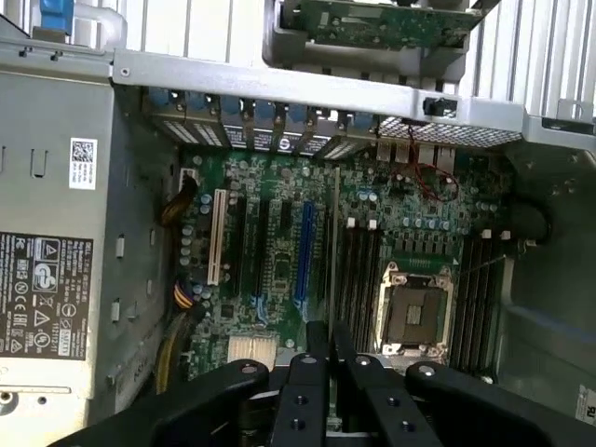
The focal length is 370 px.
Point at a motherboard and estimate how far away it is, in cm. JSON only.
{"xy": [292, 241], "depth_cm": 35.3}
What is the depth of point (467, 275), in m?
0.37
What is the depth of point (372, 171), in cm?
34.4
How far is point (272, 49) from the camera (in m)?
0.35
